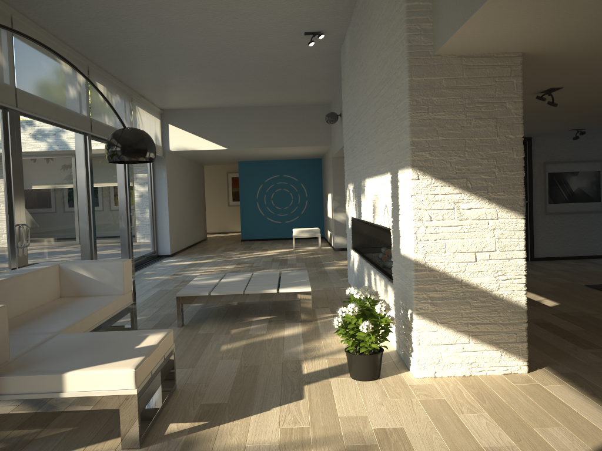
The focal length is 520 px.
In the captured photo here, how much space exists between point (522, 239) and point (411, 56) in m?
1.30

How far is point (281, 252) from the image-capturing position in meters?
11.1

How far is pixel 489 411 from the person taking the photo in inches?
105

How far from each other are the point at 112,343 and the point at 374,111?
107 inches

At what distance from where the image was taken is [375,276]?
180 inches

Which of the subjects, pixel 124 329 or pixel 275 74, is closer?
pixel 124 329

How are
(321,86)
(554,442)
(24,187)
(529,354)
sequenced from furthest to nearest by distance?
(321,86)
(24,187)
(529,354)
(554,442)

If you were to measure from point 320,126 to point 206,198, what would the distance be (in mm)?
8221

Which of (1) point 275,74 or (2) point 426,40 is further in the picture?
(1) point 275,74

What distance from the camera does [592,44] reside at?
302 cm

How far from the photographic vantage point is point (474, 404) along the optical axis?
2766mm

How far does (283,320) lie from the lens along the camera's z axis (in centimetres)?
484

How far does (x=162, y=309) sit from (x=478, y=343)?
136 inches

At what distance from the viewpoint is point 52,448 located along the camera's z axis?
7.99 ft

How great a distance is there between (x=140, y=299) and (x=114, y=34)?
305 centimetres

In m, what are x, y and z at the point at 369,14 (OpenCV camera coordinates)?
(0.58, -1.74, 4.44)

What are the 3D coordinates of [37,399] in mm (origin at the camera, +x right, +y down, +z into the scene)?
(-1199, 825, 2377)

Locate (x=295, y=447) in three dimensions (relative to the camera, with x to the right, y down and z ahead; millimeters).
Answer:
(-25, 1035, 2361)

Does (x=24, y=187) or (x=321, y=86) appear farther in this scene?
(x=321, y=86)

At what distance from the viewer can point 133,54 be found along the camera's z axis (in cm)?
668

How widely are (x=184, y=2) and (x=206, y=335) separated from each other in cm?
314

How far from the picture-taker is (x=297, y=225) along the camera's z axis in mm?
14303

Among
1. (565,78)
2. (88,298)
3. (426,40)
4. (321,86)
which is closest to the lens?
(426,40)
